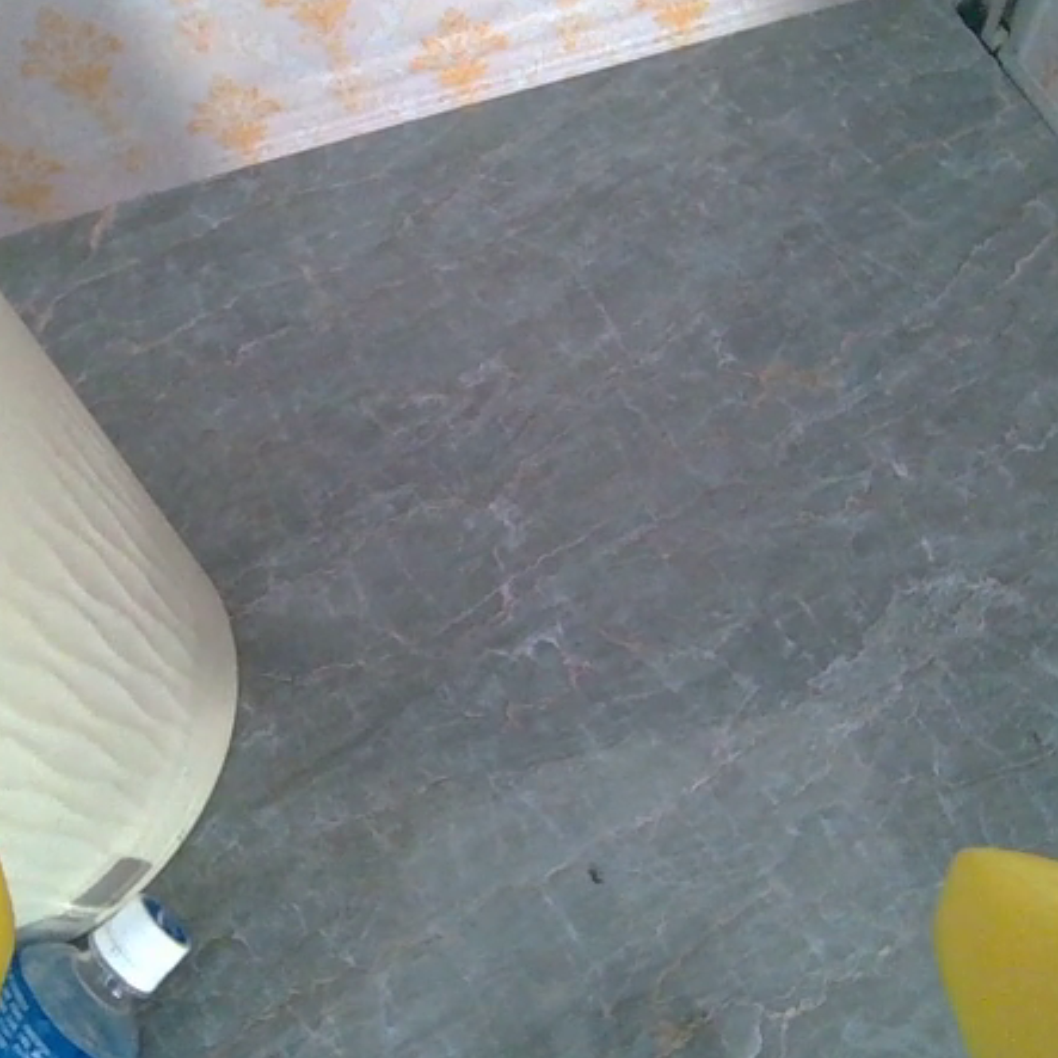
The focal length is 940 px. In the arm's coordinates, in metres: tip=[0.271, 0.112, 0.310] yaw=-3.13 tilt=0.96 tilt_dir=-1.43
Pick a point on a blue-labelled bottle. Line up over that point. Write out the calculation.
Blue-labelled bottle: pixel (60, 1042)
Going straight down, the gripper lands at: (616, 998)
Gap right in the image ~ -0.187 m
Gap up in the image ~ -0.016 m
Image right, in the arm's axes = (cos(yaw), sin(yaw)) = (cos(-3.13), sin(-3.13)) = (-1.000, -0.012)
Image up, in the arm's axes = (-sin(yaw), cos(yaw)) = (0.012, -1.000)
Move = gap right * image right + gap up * image up = -0.187 * (-1.000, -0.012) + (-0.016) * (0.012, -1.000) = (0.187, 0.018) m
Target = tip + move = (0.271, 0.112) + (0.187, 0.018) = (0.458, 0.130) m
Length of the move = sqrt(0.187**2 + 0.018**2) = 0.188 m
Lined up before the move (within 0.02 m)? 0.188 >= 0.02, so no
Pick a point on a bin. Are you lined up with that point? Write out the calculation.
Bin: pixel (27, 691)
Going straight down, the gripper lands at: (616, 998)
Gap right in the image ~ -0.155 m
Gap up in the image ~ 0.075 m
Image right, in the arm's axes = (cos(yaw), sin(yaw)) = (cos(-3.13), sin(-3.13)) = (-1.000, -0.012)
Image up, in the arm's axes = (-sin(yaw), cos(yaw)) = (0.012, -1.000)
Move = gap right * image right + gap up * image up = -0.155 * (-1.000, -0.012) + 0.075 * (0.012, -1.000) = (0.156, -0.073) m
Target = tip + move = (0.271, 0.112) + (0.156, -0.073) = (0.427, 0.039) m
Length of the move = sqrt(0.156**2 + (-0.073)**2) = 0.172 m
Lined up (within 0.02 m)? 0.172 >= 0.02, so no
